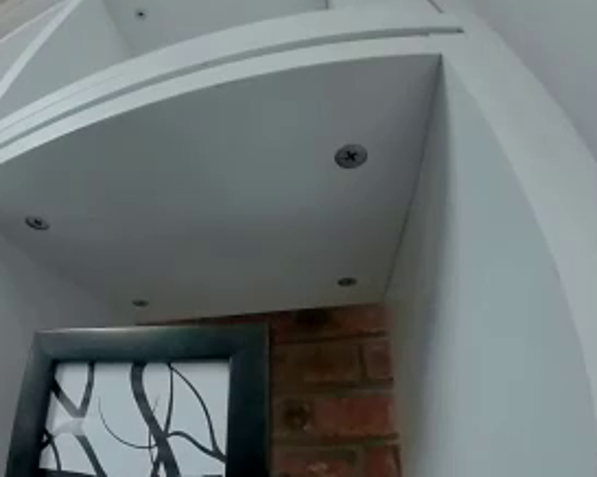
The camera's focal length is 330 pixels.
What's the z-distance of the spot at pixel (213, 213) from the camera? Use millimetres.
179 millimetres
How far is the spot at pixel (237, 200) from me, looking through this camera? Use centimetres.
17.2 centimetres
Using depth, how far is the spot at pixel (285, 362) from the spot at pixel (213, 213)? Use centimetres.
23.3 centimetres
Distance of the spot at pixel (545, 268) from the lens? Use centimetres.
7.3 centimetres
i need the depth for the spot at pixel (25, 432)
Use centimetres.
9.7 centimetres
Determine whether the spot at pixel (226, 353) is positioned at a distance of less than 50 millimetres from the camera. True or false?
false
